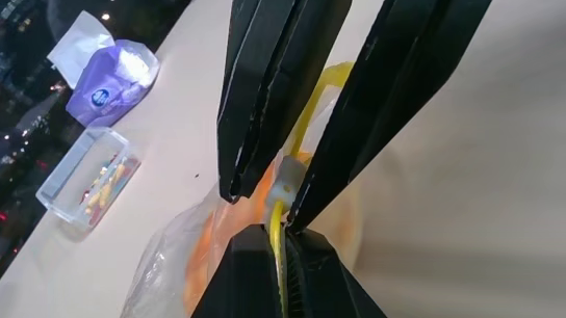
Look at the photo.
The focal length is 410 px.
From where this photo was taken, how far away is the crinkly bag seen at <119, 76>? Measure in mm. 538 mm
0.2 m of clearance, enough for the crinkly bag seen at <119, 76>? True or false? True
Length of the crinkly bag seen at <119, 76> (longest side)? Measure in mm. 138 mm
